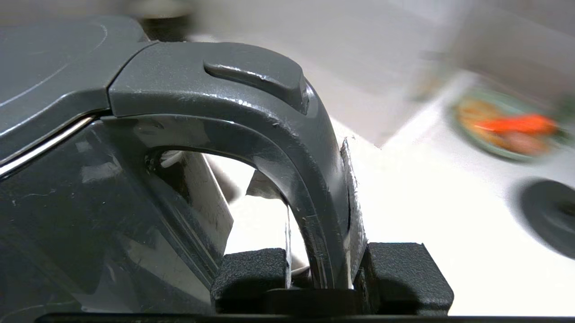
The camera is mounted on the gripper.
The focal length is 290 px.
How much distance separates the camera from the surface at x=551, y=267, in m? Around 0.402 m.
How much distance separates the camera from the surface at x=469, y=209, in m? Around 0.451 m.
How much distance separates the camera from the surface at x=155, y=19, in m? Around 0.571 m.
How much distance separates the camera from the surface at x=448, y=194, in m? Around 0.466 m.
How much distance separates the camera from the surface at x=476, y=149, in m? Around 0.540 m.
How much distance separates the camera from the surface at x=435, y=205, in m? Around 0.449 m.
